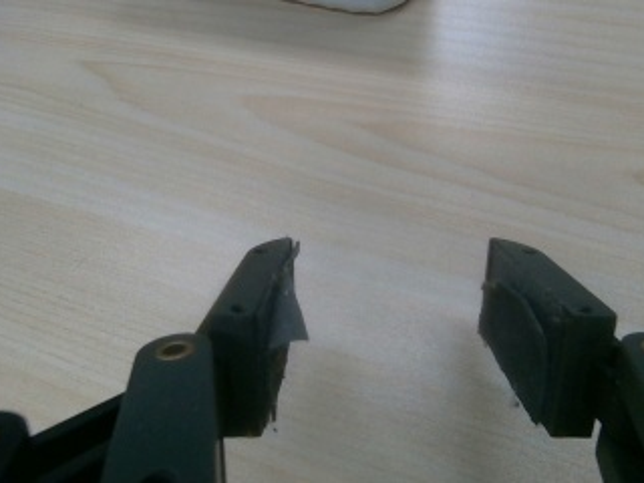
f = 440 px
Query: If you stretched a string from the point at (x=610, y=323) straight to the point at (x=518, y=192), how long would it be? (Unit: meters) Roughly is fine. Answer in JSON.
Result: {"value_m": 0.09}
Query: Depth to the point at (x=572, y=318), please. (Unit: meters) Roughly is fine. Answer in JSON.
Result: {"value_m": 0.07}
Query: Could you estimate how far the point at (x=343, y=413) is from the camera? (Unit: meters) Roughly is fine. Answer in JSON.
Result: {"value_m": 0.12}
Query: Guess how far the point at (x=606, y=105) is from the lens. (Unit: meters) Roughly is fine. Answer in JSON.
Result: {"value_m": 0.16}
